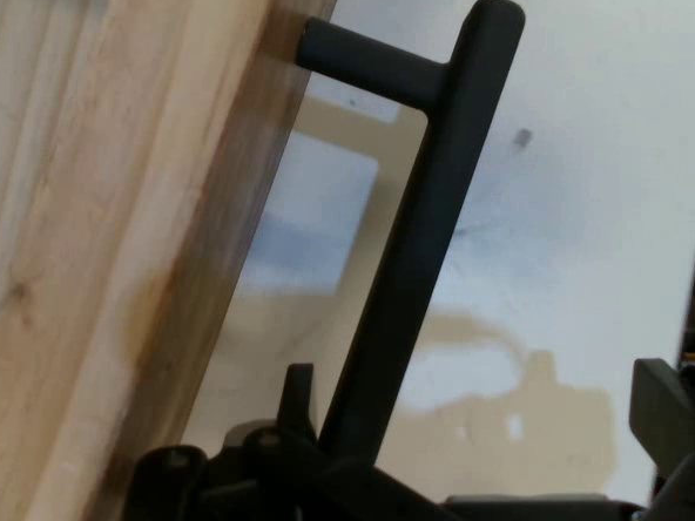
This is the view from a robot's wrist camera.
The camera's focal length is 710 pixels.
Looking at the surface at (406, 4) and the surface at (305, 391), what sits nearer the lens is the surface at (305, 391).
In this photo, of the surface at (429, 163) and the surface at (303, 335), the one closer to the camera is the surface at (429, 163).
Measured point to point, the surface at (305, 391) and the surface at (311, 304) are 104 millimetres apart.
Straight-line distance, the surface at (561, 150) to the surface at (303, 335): 115 millimetres.
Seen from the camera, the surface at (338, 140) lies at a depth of 258 millimetres.
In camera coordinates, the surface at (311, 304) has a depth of 256 millimetres.
